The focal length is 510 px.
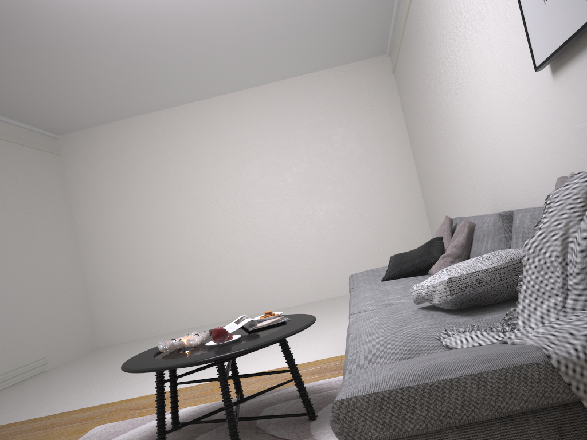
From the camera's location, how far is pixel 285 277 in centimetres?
726

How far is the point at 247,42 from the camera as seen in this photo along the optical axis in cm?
579

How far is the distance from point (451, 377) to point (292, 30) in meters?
5.41

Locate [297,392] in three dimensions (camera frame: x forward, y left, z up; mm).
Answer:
(2819, 92, -953)

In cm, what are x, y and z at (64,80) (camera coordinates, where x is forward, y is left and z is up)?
(573, 281, 158)

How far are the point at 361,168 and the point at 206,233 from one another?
2430 mm

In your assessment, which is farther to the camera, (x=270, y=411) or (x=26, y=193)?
(x=26, y=193)

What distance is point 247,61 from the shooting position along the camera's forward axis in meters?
6.35

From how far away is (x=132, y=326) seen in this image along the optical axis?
743 cm

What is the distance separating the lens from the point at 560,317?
1.23 meters

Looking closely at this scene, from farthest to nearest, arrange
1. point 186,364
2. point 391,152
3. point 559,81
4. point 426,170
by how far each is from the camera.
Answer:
point 391,152 → point 426,170 → point 559,81 → point 186,364

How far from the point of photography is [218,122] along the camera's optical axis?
7.41m

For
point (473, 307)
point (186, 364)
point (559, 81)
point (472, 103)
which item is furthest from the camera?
point (472, 103)

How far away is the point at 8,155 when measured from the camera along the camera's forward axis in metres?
6.41

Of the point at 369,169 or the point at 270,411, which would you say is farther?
the point at 369,169

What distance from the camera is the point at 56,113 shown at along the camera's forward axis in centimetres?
667

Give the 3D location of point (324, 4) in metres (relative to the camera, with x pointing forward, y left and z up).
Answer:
(5.29, -0.11, 2.25)

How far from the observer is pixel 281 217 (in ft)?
23.9

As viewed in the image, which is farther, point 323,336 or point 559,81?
point 323,336

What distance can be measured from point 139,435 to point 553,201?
2332 millimetres

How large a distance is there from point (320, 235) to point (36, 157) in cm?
406

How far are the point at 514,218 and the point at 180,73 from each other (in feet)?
16.5

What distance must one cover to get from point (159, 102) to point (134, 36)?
2.11m
